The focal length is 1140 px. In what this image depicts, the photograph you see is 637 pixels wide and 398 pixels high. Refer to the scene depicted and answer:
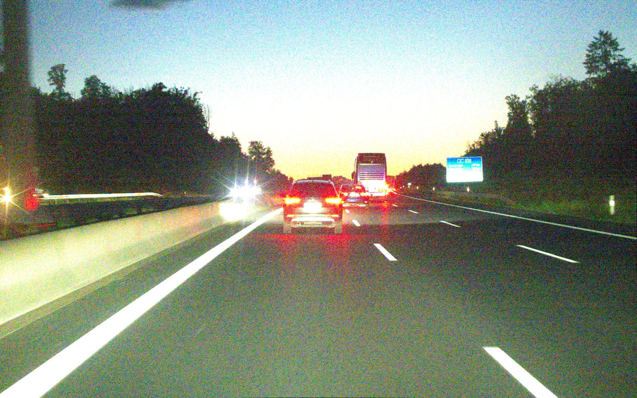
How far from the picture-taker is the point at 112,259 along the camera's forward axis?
1830 centimetres

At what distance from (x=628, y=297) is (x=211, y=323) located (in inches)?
254

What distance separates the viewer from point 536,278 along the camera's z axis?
18.6 m

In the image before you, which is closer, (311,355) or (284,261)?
(311,355)

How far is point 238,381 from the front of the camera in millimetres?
8763

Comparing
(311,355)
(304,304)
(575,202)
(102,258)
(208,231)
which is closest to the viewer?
(311,355)

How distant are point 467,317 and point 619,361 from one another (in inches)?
136

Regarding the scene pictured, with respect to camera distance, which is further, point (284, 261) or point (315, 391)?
point (284, 261)

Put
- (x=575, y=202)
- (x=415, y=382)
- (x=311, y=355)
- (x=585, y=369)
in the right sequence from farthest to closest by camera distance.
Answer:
(x=575, y=202), (x=311, y=355), (x=585, y=369), (x=415, y=382)

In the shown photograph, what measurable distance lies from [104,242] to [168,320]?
5750 millimetres

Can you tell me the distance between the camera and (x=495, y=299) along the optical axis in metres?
15.2

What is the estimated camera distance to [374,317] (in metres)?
13.1

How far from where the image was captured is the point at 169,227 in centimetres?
2585

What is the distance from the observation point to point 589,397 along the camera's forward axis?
8.22m

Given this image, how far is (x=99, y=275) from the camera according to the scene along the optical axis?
54.9ft

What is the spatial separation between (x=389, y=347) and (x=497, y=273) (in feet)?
29.9

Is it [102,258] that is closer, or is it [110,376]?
[110,376]

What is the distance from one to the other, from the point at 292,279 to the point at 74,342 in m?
7.56

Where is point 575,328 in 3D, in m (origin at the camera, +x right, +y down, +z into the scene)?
(2.79, 1.43, 12.24)

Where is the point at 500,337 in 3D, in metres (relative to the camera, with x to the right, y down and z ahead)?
(1.85, 1.42, 11.39)

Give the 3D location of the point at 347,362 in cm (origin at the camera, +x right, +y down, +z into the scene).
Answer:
(27, 144, 984)

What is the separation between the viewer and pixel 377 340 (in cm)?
1115

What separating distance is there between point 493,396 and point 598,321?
4988mm
